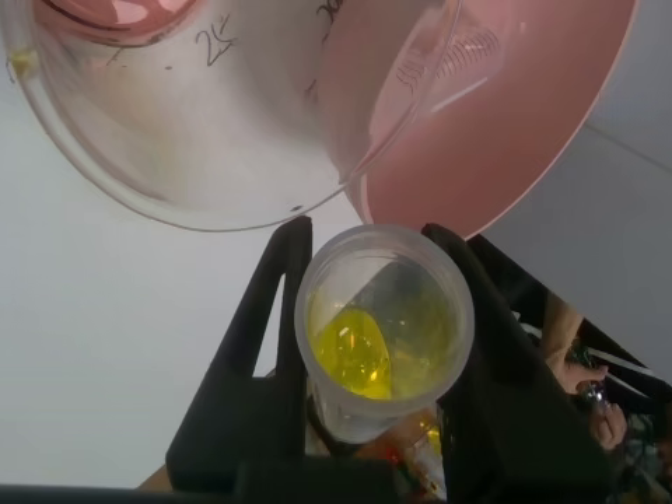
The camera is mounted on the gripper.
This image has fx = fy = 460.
From the camera's viewpoint, the farther of the spot at (549, 413) and the spot at (282, 65) is the spot at (282, 65).
From the camera, the spot at (300, 118) is more distant than the spot at (370, 55) by 7.1 centimetres.
The segment joining the spot at (370, 55) and the spot at (230, 416) has a length of 12.4 centimetres.
Comparing how far the spot at (247, 172) and the spot at (506, 231) are from the camera, the farther is the spot at (506, 231).
